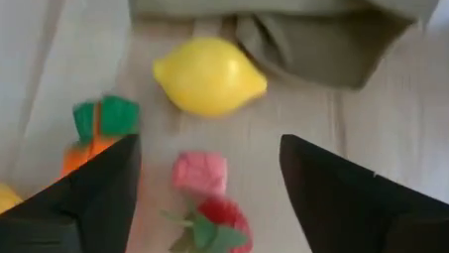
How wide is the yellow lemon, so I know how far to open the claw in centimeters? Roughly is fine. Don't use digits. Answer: five centimetres
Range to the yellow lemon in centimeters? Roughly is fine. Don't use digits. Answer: sixteen centimetres
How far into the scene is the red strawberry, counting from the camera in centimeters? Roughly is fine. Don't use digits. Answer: fifteen centimetres
